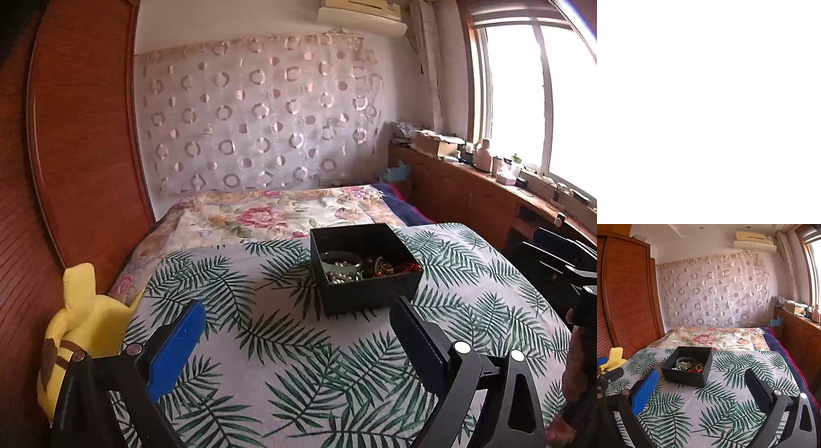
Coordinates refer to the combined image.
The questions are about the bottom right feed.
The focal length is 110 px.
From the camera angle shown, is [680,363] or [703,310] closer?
[680,363]

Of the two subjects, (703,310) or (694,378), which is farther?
(703,310)

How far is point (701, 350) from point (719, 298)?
1.84 metres

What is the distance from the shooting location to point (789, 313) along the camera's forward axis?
1.30 meters

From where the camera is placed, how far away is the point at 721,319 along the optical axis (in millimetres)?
2171

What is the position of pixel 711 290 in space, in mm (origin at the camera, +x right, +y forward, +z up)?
(59, 1968, 897)

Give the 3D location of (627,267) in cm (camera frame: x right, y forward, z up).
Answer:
(-85.1, 69.9, 76.2)

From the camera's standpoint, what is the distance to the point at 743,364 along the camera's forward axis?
341mm

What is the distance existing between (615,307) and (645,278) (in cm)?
60.6

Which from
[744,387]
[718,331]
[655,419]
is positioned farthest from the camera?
[718,331]

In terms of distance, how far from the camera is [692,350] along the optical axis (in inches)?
14.55

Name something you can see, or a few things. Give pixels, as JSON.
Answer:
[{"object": "bangle", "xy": [685, 360]}, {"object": "gold ring", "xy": [699, 367]}]

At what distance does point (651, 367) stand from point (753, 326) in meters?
2.10

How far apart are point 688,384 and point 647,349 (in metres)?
0.35

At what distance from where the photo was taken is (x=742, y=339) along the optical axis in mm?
1172

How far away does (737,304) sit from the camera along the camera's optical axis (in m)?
2.00

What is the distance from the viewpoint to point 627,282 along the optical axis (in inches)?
29.91

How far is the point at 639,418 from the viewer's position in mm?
157
